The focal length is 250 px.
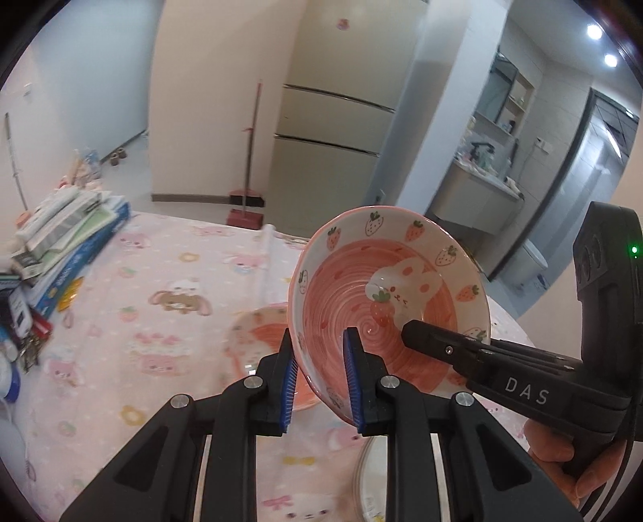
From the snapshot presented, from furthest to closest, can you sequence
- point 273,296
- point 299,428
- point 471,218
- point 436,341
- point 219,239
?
point 471,218, point 219,239, point 273,296, point 299,428, point 436,341

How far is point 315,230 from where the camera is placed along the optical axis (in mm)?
1412

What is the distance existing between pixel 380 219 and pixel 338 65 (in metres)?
1.045

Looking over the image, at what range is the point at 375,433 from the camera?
65 millimetres

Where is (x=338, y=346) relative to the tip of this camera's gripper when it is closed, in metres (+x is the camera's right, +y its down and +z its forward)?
(0.011, 0.012, 0.017)

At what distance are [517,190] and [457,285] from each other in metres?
2.042

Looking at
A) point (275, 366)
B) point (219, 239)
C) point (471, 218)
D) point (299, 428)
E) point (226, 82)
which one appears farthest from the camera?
point (471, 218)

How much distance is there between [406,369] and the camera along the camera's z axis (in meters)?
0.148

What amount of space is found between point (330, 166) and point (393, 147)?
613 millimetres

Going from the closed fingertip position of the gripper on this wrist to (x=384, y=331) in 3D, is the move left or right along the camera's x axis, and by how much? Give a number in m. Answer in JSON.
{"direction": "right", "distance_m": 0.044}

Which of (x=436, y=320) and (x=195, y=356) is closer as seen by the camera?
(x=436, y=320)

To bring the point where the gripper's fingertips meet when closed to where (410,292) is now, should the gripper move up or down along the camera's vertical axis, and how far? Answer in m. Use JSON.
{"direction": "up", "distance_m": 0.020}

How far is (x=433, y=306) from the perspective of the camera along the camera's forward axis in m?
0.156

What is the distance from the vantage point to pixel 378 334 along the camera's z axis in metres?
0.160

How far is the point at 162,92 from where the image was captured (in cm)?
101.8

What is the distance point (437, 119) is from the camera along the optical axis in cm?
102.8

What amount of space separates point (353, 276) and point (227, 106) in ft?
5.124

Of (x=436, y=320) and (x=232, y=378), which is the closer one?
(x=436, y=320)

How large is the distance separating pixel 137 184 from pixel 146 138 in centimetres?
163.9

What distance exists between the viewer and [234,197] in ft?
4.872

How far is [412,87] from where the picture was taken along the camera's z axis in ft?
3.840

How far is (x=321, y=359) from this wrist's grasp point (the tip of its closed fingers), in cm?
1.7

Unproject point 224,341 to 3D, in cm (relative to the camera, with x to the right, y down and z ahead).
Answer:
(-12.4, 8.9, 28.9)

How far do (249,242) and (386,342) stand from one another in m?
0.337

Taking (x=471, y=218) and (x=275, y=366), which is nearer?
(x=275, y=366)

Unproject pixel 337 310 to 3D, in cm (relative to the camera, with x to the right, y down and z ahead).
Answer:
(1.0, 2.5, 15.4)

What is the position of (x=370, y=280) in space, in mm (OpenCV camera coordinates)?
(34, 6, 165)
